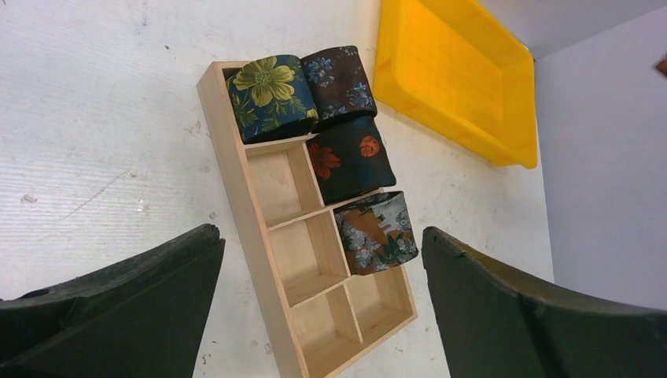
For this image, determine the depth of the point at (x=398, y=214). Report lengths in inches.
14
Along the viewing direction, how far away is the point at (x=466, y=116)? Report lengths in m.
0.61
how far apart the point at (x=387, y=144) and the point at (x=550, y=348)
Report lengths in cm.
44
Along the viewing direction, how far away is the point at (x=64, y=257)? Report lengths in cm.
26
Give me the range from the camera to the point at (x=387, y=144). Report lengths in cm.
49
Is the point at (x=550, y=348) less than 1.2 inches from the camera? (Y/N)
N
